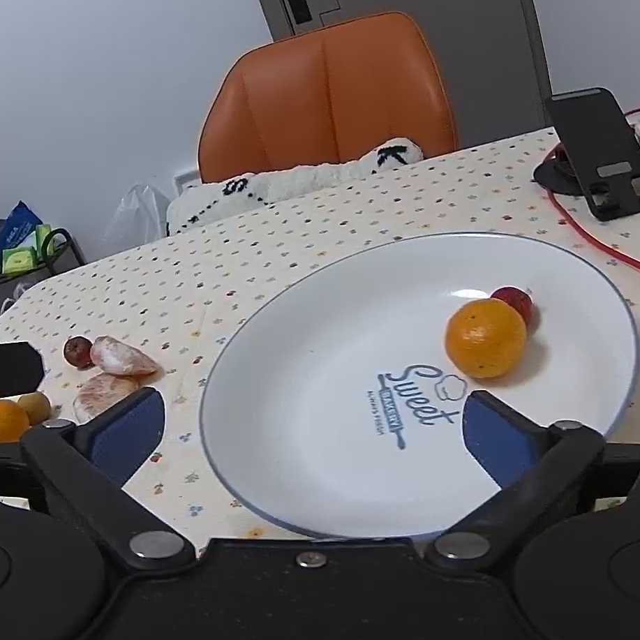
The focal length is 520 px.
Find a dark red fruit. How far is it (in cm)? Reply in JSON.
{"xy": [78, 351], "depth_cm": 38.7}
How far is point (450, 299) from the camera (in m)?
0.30
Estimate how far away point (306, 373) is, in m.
0.29
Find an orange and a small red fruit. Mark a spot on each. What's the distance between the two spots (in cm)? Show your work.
Orange: pixel (485, 337), depth: about 22.9 cm
Small red fruit: pixel (514, 302), depth: about 25.5 cm
Difference in the image plane: about 2.9 cm
Depth difference = 25.5 - 22.9 = 2.6 cm
Total distance = sqrt(difference in the image plane^2 + depth difference^2) = sqrt(2.9^2 + 2.6^2) = 3.9 cm
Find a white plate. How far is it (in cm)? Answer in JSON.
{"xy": [283, 438], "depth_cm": 25.0}
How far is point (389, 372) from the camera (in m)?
0.27
